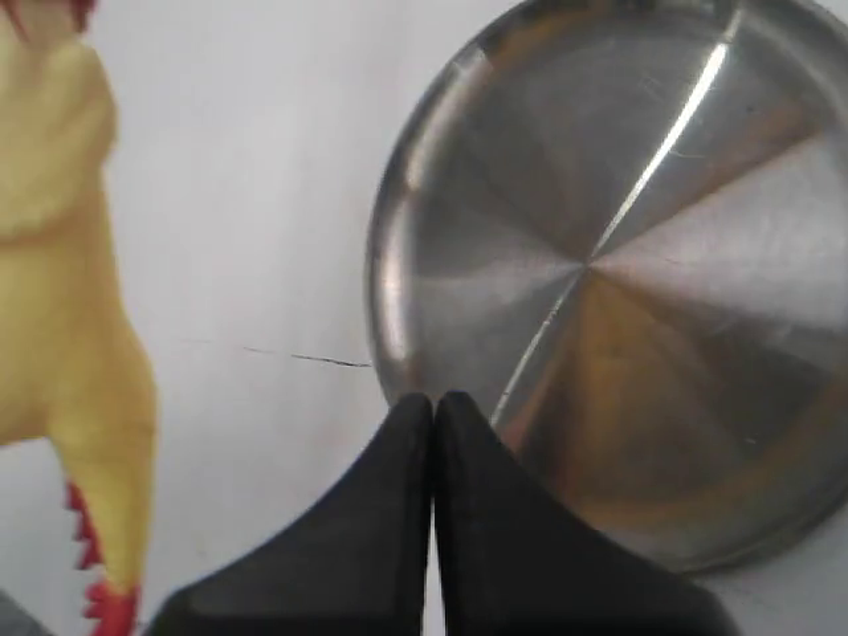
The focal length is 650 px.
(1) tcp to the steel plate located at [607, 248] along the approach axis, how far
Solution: Approximately 7.5 inches.
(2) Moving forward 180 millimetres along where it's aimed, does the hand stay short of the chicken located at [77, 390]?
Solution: No
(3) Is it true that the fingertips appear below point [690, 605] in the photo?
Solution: No.
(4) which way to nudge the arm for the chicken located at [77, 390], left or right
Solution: It's left for the chicken located at [77, 390].
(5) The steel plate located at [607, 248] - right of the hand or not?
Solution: Yes
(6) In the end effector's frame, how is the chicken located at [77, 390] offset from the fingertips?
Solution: It's 4.4 inches to the left, 1.2 inches down and 3.4 inches forward in the gripper's frame.
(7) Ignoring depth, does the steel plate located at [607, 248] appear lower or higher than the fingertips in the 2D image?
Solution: In the 2D image, the steel plate located at [607, 248] appears higher than the fingertips.
